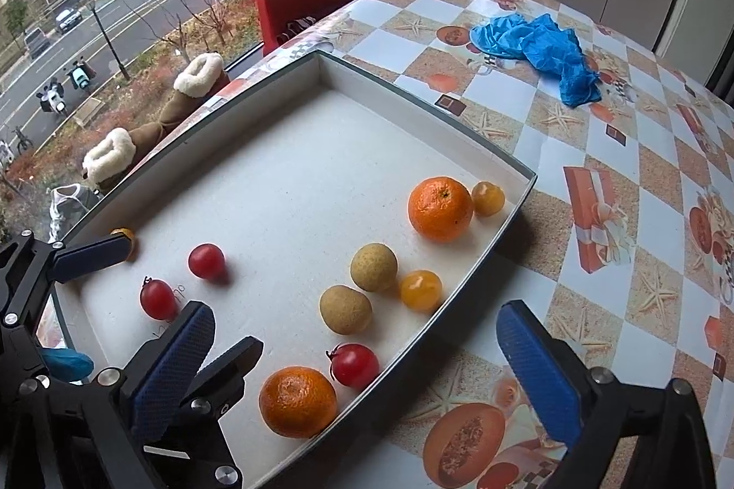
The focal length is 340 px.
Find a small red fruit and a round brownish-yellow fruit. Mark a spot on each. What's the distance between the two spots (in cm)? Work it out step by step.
Small red fruit: at (157, 297), depth ≈ 17.0 cm
Round brownish-yellow fruit: at (373, 265), depth ≈ 17.6 cm
Offset in the image plane ≈ 12.8 cm
Depth offset = 17.6 − 17.0 = 0.6 cm
Total distance = √(offset in the image plane² + depth offset²) = √(12.8² + 0.6²) = 12.8 cm
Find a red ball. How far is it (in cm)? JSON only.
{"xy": [205, 263], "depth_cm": 18.5}
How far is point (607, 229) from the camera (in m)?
0.204
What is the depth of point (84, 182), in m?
0.642
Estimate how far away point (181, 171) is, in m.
0.239
